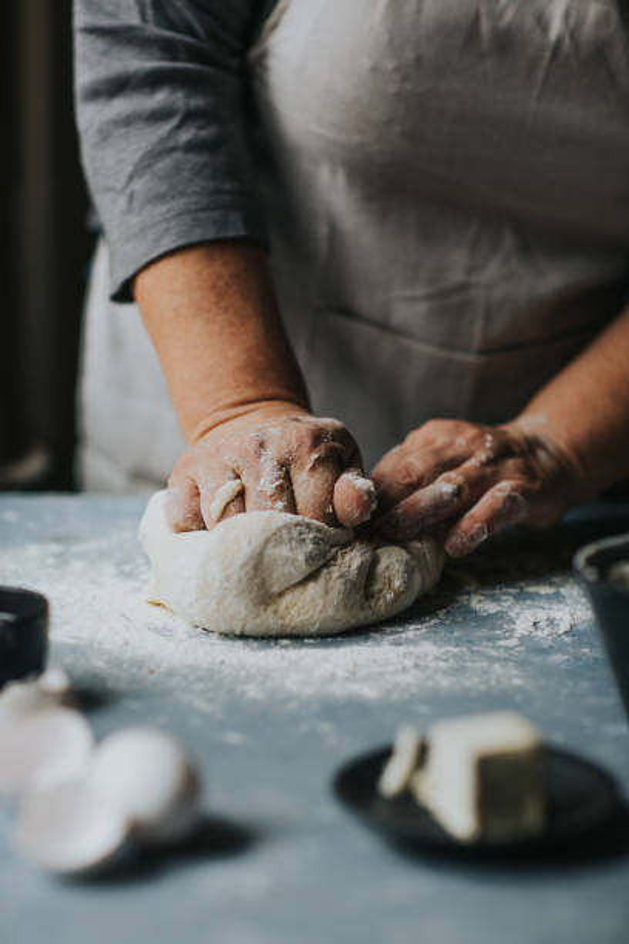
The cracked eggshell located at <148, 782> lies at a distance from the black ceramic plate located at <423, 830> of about 139 mm.
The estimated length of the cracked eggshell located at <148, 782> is 61 mm.
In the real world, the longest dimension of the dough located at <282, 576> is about 206 mm.
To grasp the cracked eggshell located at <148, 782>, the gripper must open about 43 mm.
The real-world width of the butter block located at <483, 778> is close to 67 mm.
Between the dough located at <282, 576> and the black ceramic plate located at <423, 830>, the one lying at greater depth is the dough.
